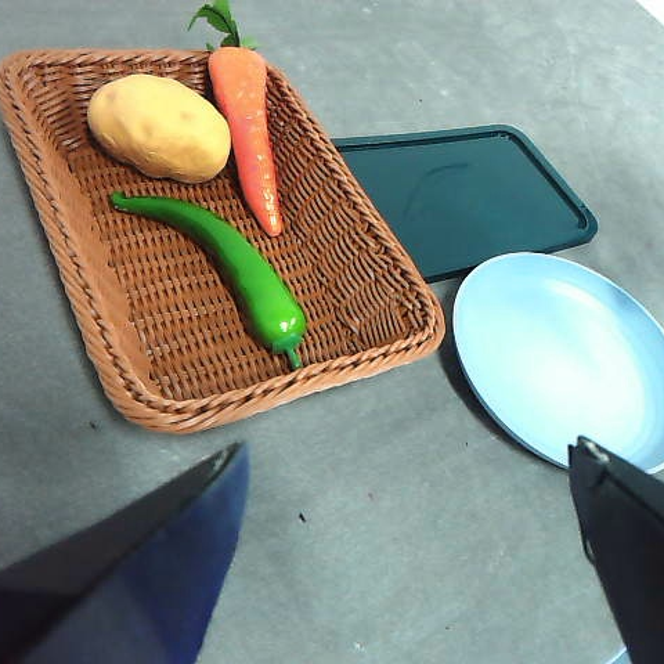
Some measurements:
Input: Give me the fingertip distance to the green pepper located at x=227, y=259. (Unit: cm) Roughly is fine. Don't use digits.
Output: thirty centimetres
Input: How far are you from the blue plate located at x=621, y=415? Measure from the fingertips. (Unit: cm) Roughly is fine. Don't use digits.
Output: thirty-eight centimetres
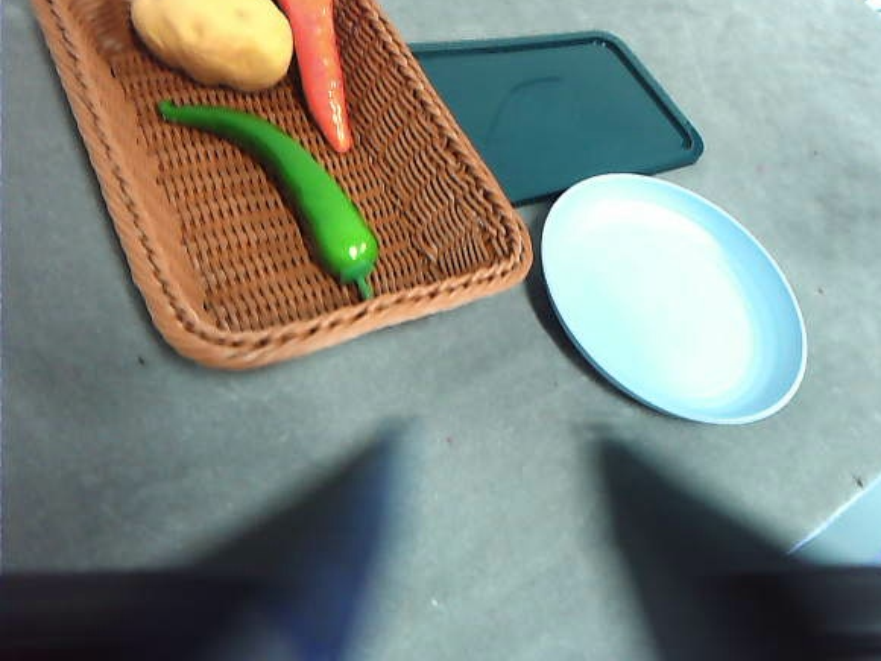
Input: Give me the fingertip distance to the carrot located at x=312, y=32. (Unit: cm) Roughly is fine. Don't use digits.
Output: thirty-eight centimetres
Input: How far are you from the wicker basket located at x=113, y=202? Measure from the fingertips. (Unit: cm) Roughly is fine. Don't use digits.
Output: twenty-seven centimetres
